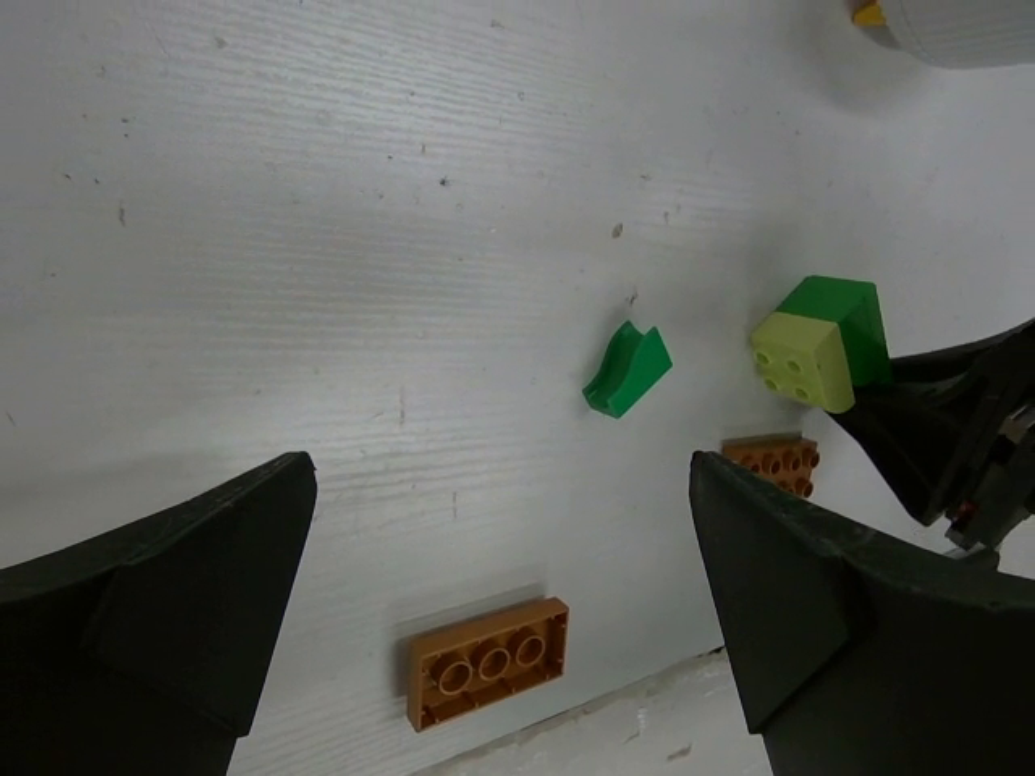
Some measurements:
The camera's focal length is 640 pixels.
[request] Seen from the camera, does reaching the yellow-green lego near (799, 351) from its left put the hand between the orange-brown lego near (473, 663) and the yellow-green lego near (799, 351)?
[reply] Yes
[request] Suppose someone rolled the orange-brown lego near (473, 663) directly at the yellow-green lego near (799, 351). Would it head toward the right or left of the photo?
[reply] Right
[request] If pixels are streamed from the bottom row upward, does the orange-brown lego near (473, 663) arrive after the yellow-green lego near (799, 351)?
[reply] No
